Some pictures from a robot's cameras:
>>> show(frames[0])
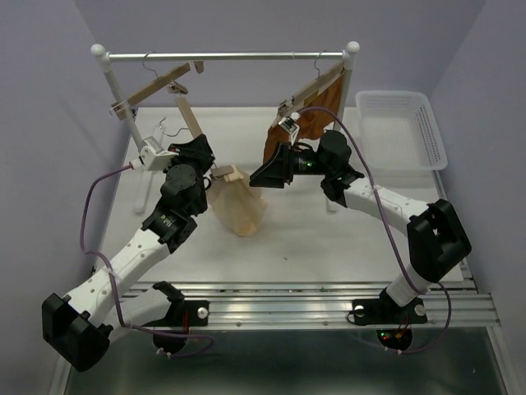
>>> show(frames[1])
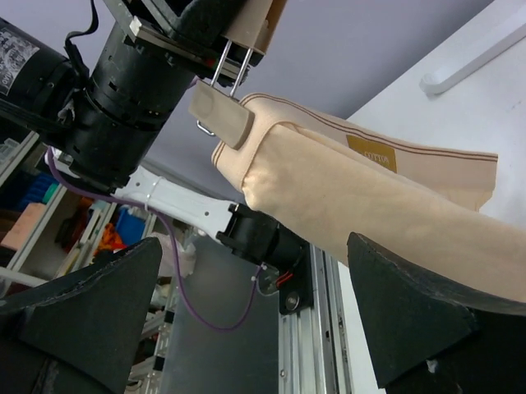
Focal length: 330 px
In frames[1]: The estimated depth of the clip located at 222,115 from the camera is one hundred sixty-five millimetres.
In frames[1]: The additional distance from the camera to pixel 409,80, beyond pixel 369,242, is four hundred twenty-four millimetres.
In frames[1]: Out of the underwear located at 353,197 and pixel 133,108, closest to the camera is the underwear located at 353,197.
